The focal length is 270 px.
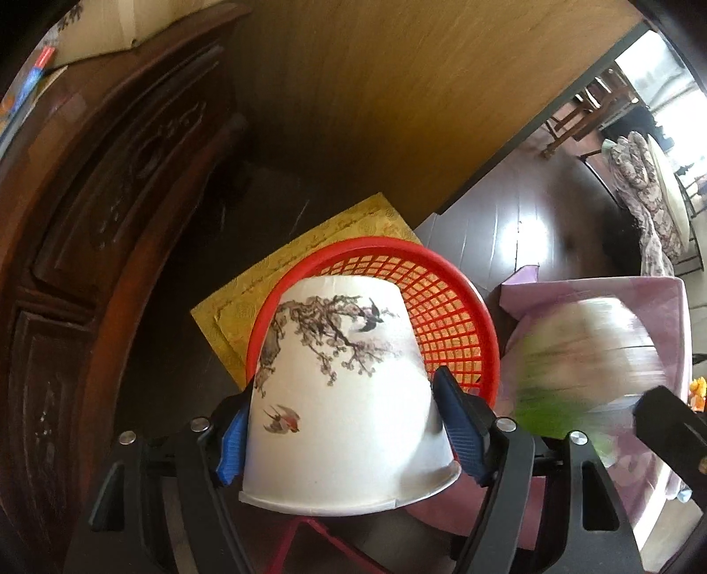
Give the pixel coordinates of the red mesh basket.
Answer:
(446, 305)

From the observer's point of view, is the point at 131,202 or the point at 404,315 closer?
the point at 404,315

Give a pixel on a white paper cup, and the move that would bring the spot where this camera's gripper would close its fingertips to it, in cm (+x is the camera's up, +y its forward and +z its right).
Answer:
(340, 398), offset (0.5, -5.1, -0.4)

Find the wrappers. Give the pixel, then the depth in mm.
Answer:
(583, 353), 346 mm

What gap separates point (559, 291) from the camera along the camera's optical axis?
19.63 inches

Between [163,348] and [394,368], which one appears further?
[163,348]

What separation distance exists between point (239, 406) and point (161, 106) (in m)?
0.30

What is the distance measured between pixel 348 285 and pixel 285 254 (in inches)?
11.63

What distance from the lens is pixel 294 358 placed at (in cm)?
8.9

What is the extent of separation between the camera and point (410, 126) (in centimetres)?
35.0

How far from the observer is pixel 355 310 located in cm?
9.7

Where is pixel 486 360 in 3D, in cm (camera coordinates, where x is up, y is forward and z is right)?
(-5.6, 22.6, 12.2)

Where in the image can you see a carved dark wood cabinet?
(89,221)

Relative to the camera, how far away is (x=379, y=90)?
30.4cm

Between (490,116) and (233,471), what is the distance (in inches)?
17.12

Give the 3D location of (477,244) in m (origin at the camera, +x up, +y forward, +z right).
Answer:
(0.154, 0.689, 0.338)

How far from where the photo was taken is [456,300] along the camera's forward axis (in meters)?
0.24

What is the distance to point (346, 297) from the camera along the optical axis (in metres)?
0.10

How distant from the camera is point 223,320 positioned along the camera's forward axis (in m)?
0.33

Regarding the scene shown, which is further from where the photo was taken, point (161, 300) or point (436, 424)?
point (161, 300)

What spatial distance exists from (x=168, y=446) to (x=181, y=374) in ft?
1.60
